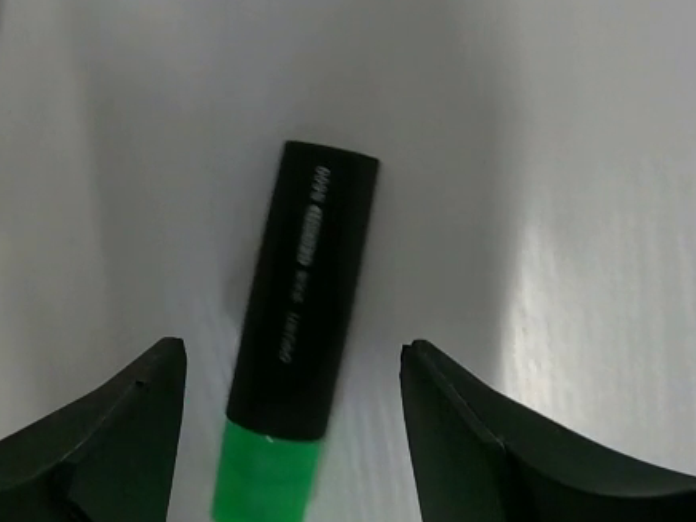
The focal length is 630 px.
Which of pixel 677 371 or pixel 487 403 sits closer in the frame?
pixel 487 403

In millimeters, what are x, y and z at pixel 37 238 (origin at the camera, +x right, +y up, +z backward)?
(-86, 6, -167)

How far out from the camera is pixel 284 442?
0.528ft

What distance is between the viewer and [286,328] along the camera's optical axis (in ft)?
0.498

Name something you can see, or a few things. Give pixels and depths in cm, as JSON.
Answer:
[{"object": "bench", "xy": [612, 107], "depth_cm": 14.6}]

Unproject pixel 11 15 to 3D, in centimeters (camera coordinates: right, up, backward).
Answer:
(-8.6, 6.3, -15.4)

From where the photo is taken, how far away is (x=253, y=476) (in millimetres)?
164

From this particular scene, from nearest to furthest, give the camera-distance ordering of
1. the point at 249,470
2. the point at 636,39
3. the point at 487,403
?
1. the point at 487,403
2. the point at 636,39
3. the point at 249,470

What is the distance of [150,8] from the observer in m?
0.151

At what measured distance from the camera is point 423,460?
124 mm

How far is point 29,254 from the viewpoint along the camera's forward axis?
0.553 feet

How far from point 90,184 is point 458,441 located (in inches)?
4.63

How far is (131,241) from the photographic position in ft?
0.541

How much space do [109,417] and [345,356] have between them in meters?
0.082

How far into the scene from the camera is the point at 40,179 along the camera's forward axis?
163 millimetres

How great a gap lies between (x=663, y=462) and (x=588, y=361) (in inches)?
1.31
